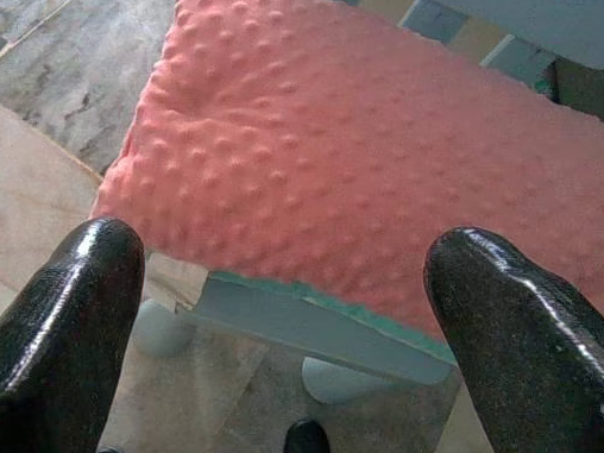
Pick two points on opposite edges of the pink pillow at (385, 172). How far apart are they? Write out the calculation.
True span ≈ 21.0 cm
Endpoints: (343, 299), (431, 41)
Span in the image = √((431 - 343)² + (299 - 41)²) = 273 px
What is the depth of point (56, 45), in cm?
82.4
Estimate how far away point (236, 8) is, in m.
0.355
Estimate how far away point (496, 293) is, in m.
0.080
